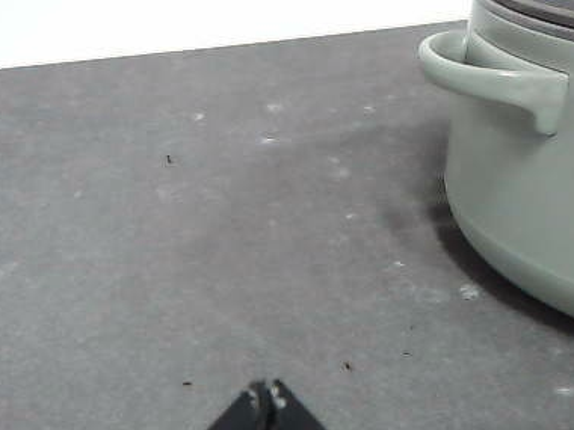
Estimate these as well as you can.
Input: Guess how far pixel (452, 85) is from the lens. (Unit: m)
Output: 0.284 metres.
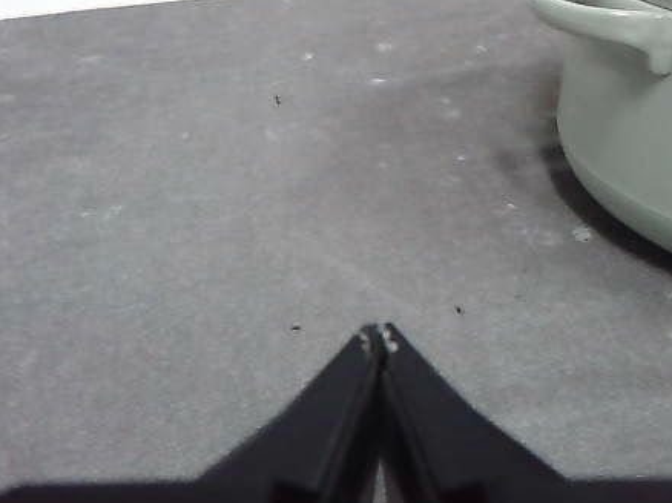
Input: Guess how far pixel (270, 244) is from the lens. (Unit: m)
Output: 0.366 metres.
